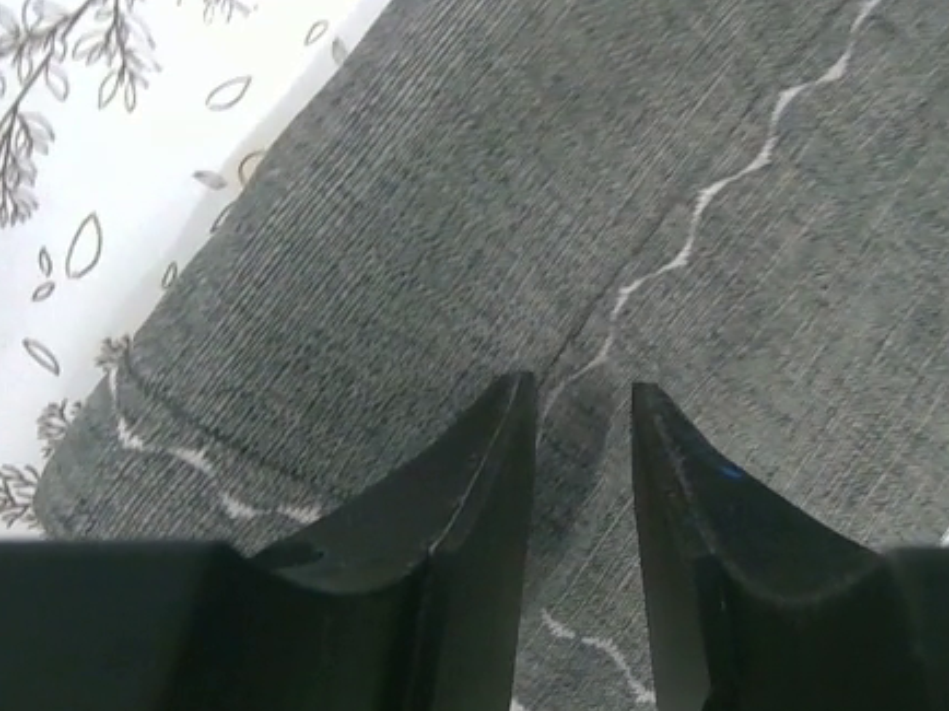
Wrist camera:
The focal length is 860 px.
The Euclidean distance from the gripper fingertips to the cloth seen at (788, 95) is 68 mm.
